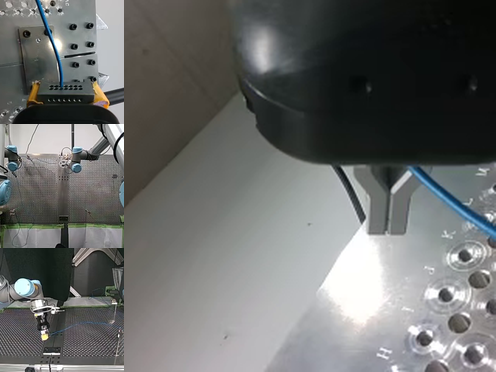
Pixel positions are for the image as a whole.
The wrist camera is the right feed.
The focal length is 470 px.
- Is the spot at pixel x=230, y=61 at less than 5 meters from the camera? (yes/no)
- yes
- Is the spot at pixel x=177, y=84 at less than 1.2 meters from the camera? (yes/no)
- no
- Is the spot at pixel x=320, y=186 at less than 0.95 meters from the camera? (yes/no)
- no
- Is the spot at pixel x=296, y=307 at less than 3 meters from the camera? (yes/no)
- yes
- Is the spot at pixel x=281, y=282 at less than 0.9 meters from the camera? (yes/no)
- no
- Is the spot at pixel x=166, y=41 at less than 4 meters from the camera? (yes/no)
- yes
